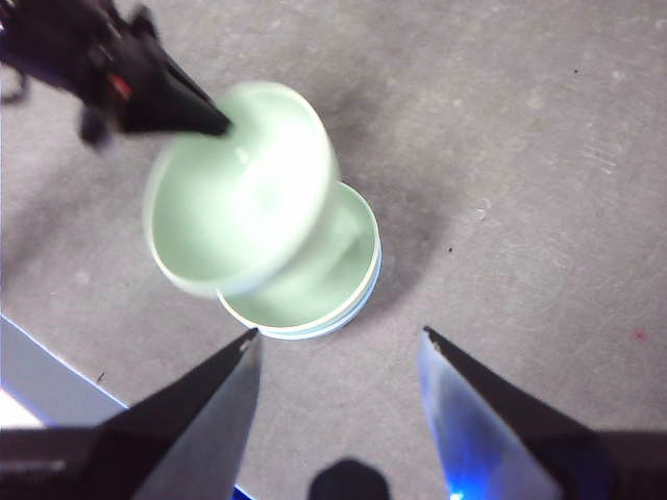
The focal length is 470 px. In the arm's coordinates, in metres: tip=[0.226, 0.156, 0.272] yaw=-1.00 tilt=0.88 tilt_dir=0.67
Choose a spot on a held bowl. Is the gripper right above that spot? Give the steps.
Held bowl: at (240, 188)
Where the gripper would land: (375, 445)
Gap right in the picture ~ -0.094 m
Gap up in the picture ~ 0.168 m
Picture right, in the arm's axes = (cos(yaw), sin(yaw)) = (cos(-1.00), sin(-1.00)) = (0.540, -0.841)
Picture up, in the arm's axes = (-sin(yaw), cos(yaw)) = (0.841, 0.540)
Move = gap right * picture right + gap up * picture up = -0.094 * (0.540, -0.841) + 0.168 * (0.841, 0.540) = (0.091, 0.170) m
Target = tip + move = (0.226, 0.156) + (0.091, 0.170) = (0.317, 0.326) m
Length of the move = sqrt(0.091**2 + 0.170**2) = 0.193 m
Lined up (within 0.02 m)? 0.193 >= 0.02, so no
